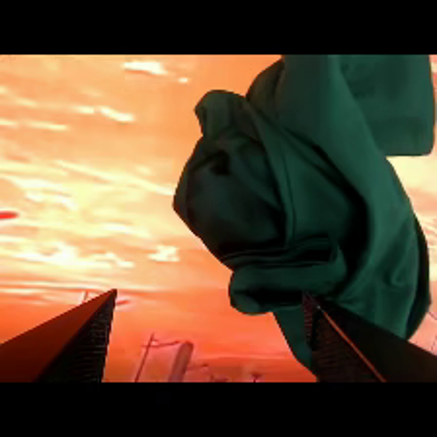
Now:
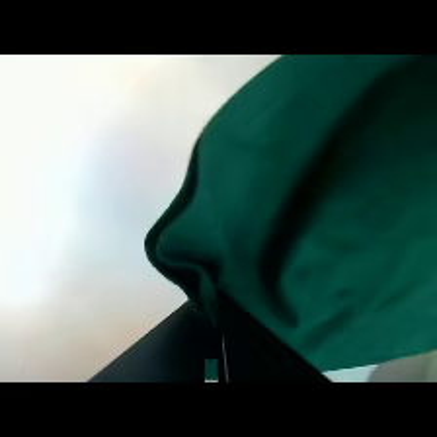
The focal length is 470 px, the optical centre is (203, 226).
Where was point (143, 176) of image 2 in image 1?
out of view
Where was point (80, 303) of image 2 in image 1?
out of view
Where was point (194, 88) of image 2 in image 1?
out of view
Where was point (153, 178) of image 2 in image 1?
out of view
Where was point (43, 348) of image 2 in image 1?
out of view
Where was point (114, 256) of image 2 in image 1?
out of view
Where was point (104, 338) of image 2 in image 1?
out of view
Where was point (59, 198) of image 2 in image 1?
out of view
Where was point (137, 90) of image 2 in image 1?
out of view
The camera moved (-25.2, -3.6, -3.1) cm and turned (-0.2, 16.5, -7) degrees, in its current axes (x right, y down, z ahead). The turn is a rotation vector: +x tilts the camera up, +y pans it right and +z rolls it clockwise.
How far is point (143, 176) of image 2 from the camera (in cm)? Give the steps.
In image 1: out of view, so can't triangulate
Estimated depth ≈ 17.7 cm
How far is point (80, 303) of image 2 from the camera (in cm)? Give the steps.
In image 1: out of view, so can't triangulate
Estimated depth ≈ 18.2 cm
